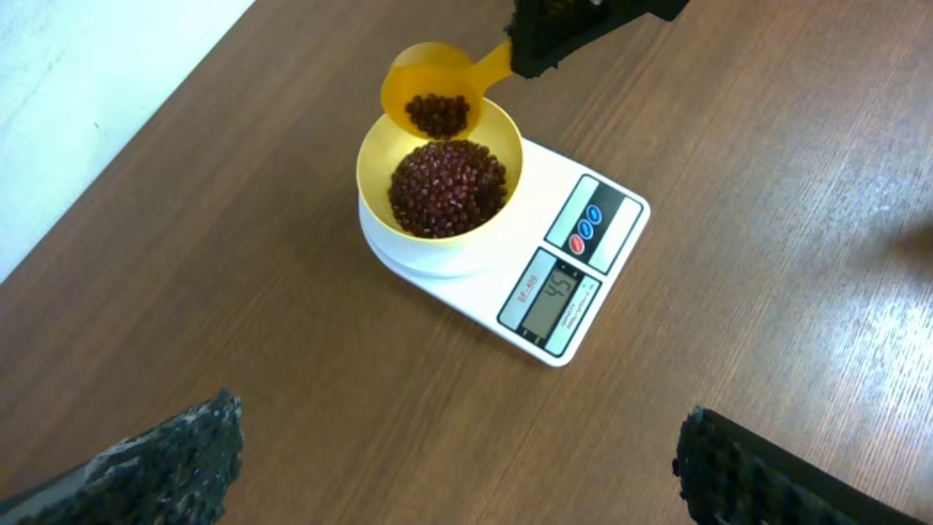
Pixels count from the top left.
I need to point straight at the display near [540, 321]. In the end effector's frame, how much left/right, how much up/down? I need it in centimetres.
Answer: 5.4 centimetres to the right and 12.2 centimetres down
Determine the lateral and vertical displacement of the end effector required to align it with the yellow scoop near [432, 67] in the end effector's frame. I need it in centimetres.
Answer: 2.1 centimetres to the left and 5.3 centimetres up
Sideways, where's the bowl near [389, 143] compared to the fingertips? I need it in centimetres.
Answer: 5.9 centimetres to the left
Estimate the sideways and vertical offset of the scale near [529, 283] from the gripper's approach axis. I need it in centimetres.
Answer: 4.7 centimetres to the right and 10.0 centimetres down
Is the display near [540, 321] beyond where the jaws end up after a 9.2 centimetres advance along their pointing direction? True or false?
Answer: True
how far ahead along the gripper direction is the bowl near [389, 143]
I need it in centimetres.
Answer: About 29.2 centimetres
